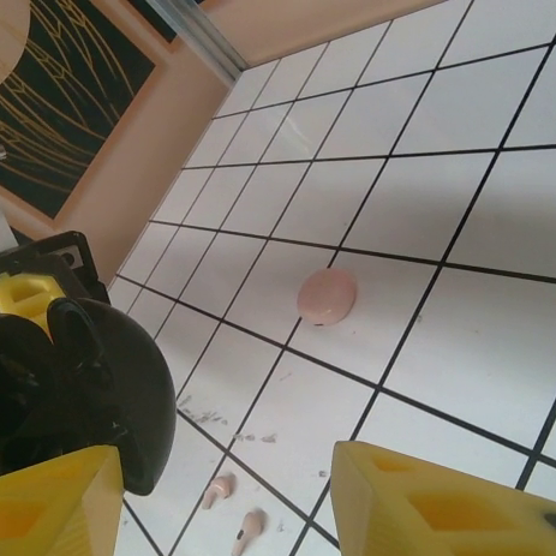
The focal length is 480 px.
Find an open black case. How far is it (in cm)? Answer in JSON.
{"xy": [60, 396], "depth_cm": 11.4}
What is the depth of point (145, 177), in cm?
80.3
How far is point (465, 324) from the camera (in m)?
0.304
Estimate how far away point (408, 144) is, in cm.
42.2
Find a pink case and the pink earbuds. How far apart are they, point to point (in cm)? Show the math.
Pink case: at (327, 296), depth ≈ 38.1 cm
Pink earbuds: at (252, 526), depth ≈ 33.8 cm
Offset across the image ≈ 17.6 cm
Depth offset = 38.1 − 33.8 = 4.3 cm
Distance = √(offset across the image² + depth offset²) = √(17.6² + 4.3²) = 18.1 cm
